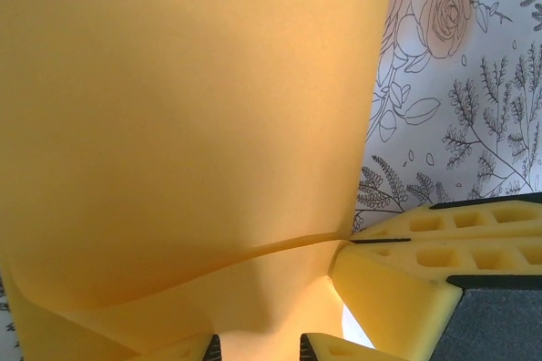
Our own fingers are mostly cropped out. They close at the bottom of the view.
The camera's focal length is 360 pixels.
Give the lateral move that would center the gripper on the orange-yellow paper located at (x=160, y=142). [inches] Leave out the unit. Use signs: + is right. -0.8
